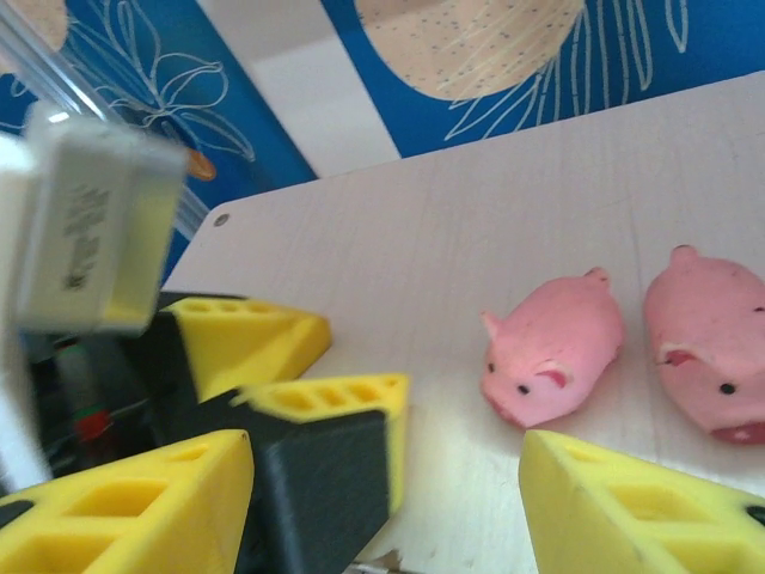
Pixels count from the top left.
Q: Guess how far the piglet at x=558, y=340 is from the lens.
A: 12.6 cm
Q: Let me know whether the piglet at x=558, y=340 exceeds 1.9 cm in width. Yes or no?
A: yes
